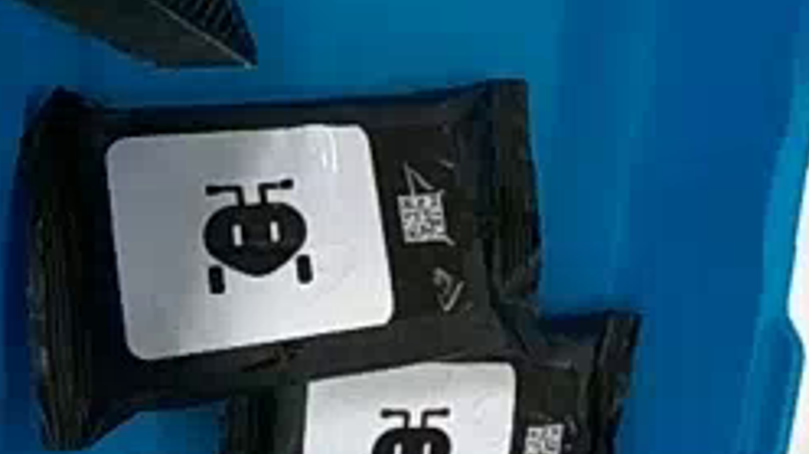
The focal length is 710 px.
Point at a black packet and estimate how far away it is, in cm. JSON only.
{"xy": [321, 253], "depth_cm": 19.6}
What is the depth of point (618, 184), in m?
0.270
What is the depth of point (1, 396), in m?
0.181
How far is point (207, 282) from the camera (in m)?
0.185
